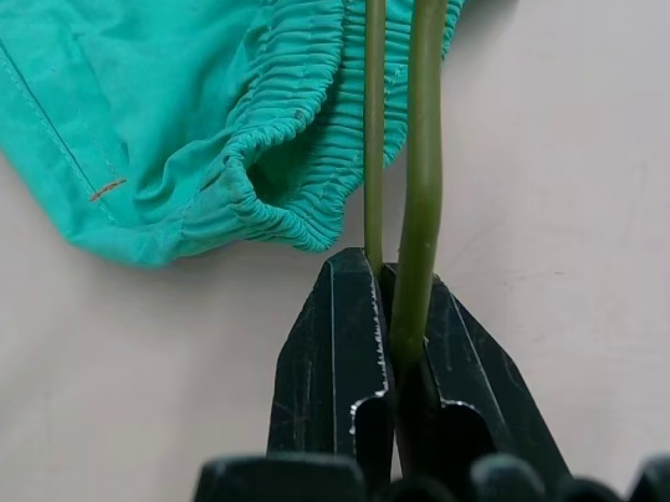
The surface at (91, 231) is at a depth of 12.4 centimetres.
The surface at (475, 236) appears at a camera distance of 14.1 centimetres.
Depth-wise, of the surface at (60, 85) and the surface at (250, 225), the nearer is the surface at (250, 225).
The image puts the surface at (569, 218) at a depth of 14.5 centimetres.
